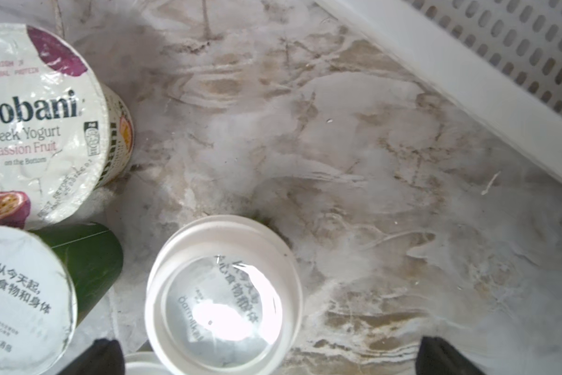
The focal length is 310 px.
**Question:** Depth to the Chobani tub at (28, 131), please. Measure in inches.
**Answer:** Around 6.2 inches.

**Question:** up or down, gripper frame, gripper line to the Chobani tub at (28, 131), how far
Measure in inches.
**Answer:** Up by 1.4 inches.

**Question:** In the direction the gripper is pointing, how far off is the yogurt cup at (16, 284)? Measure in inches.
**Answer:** Around 2.0 inches.

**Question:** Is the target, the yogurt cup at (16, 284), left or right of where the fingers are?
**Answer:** Left.

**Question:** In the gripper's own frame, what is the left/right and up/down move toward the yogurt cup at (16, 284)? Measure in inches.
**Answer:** Left by 4.9 inches; down by 0.9 inches.

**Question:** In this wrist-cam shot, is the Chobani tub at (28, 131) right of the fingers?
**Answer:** No.

